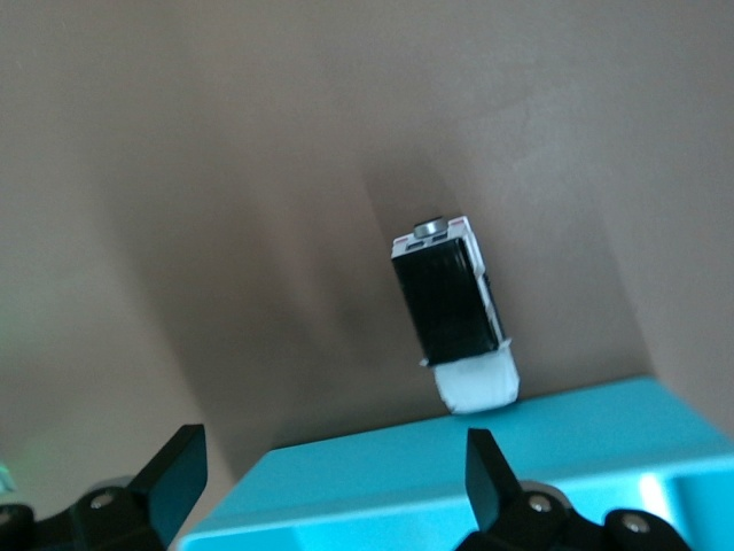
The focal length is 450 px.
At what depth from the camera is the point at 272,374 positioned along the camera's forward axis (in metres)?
0.345

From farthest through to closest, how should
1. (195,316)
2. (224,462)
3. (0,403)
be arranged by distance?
1. (0,403)
2. (224,462)
3. (195,316)

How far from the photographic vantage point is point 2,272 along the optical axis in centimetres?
37.9

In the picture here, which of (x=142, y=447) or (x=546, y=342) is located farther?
(x=142, y=447)

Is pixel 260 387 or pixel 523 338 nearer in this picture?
pixel 523 338

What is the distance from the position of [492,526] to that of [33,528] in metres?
0.106

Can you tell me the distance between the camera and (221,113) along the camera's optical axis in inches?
12.03

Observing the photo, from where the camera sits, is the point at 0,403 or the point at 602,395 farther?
the point at 0,403

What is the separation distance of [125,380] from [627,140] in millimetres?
416

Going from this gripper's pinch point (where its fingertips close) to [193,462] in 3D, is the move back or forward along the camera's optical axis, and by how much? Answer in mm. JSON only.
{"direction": "back", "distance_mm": 24}

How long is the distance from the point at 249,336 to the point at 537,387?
213mm

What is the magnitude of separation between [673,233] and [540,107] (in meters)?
0.111

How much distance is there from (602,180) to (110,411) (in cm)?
42.9

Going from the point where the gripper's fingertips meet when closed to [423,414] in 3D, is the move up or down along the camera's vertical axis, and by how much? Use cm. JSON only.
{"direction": "down", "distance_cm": 4.2}

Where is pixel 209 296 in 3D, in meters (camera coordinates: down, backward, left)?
(0.015, -0.341, 0.124)

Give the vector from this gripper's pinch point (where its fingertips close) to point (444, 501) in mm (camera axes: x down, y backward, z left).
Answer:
(51, -54, -48)

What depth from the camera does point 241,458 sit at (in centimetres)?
37.0

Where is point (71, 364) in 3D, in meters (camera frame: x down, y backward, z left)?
(0.077, -0.387, 0.263)

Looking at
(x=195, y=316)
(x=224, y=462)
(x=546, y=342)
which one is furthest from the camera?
(x=224, y=462)

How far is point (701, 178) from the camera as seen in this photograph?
0.839ft

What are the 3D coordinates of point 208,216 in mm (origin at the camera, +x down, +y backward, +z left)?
(-45, -326, 119)

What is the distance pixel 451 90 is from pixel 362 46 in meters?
0.062

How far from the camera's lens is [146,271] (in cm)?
34.8

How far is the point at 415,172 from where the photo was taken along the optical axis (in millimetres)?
289

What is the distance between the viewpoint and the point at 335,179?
11.81 inches

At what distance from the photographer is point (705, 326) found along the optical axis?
0.897ft

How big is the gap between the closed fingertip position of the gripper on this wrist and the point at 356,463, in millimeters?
138
